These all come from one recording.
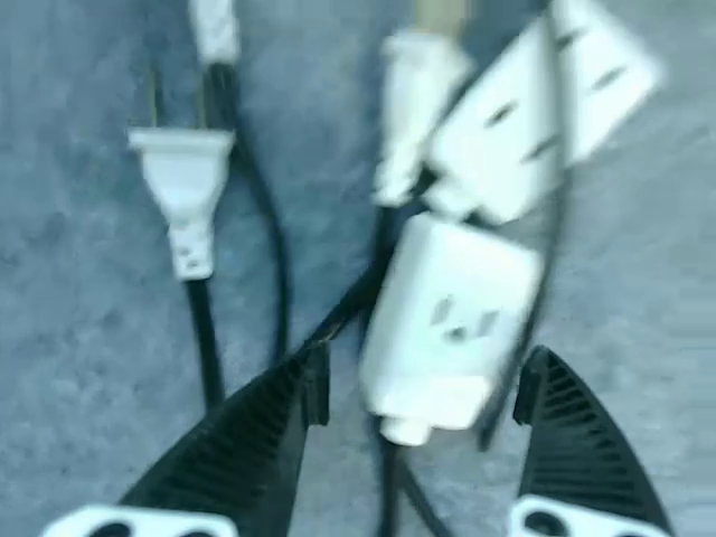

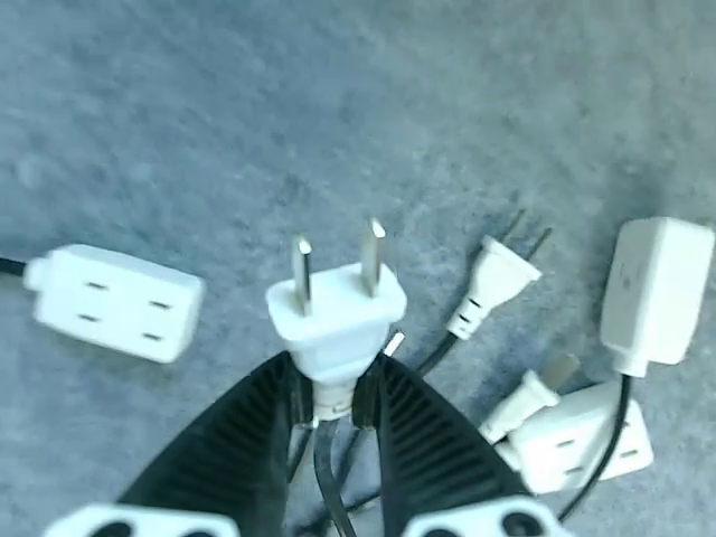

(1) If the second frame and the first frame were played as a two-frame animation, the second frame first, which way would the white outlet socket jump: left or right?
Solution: right
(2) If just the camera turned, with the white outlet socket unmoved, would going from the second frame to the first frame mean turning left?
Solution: yes
